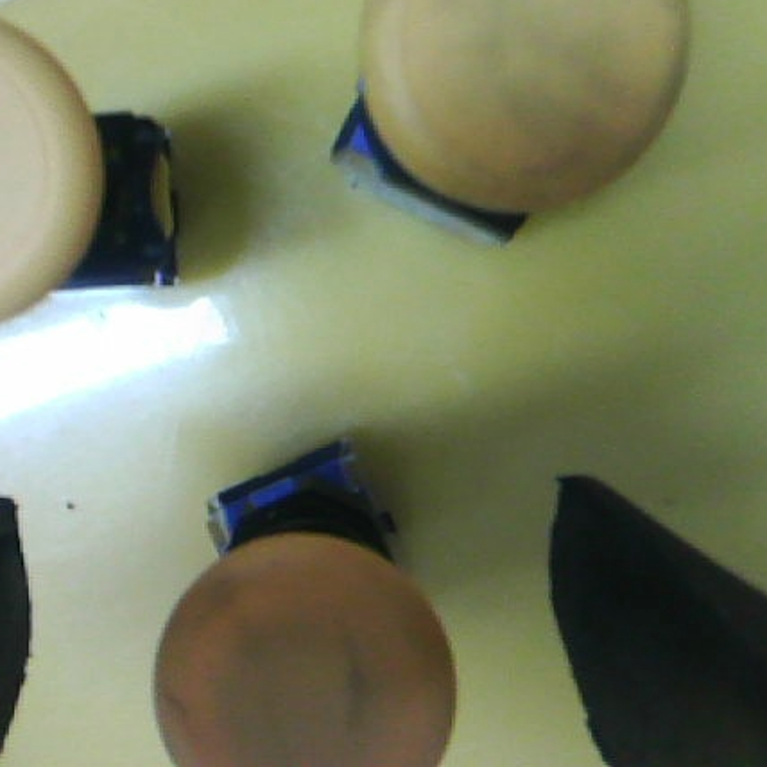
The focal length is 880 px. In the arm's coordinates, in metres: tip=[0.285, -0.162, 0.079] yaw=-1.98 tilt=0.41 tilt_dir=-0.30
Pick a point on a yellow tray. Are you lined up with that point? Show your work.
Yellow tray: at (253, 266)
Spot straight below the gripper: (304, 558)
Gap right in the picture ≈ -0.012 m
Gap up in the picture ≈ 0.045 m
Picture right, in the arm's axes = (cos(yaw), sin(yaw)) = (cos(-1.98), sin(-1.98)) = (-0.398, -0.917)
Picture up, in the arm's axes = (-sin(yaw), cos(yaw)) = (0.917, -0.398)
Move = gap right * picture right + gap up * picture up = -0.012 * (-0.398, -0.917) + 0.045 * (0.917, -0.398) = (0.046, -0.007) m
Target = tip + move = (0.285, -0.162) + (0.046, -0.007) = (0.331, -0.169) m
Distance to move = sqrt(0.046^2 + (-0.007)^2) = 0.047 m
Lined up (within 0.02 m)? 0.047 >= 0.02, so no
